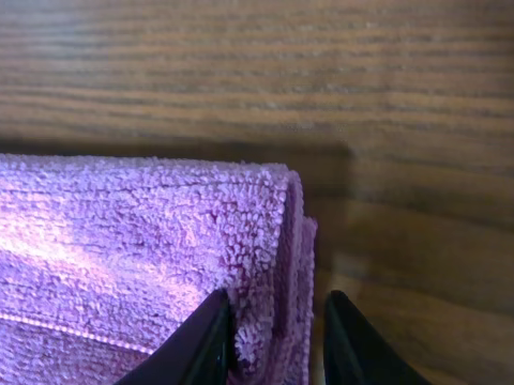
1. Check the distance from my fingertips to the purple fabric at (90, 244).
72 millimetres
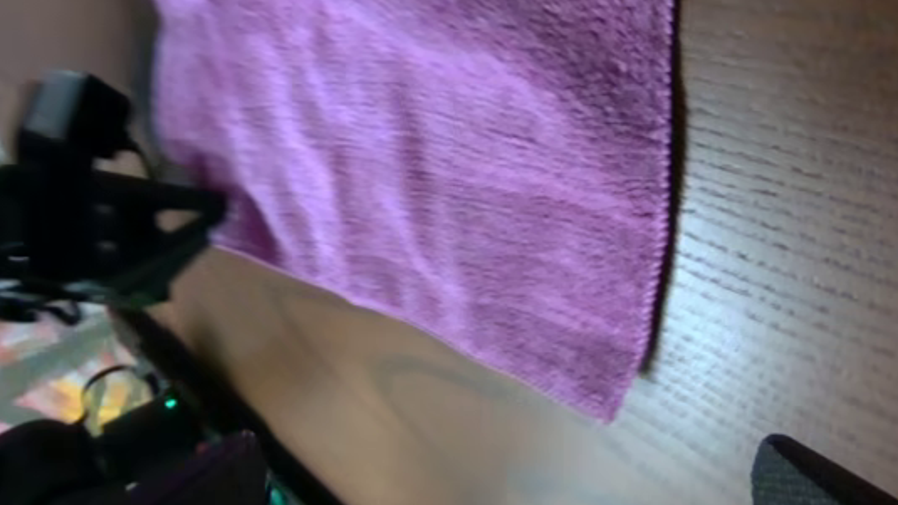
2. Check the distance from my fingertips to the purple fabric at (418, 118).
135 millimetres
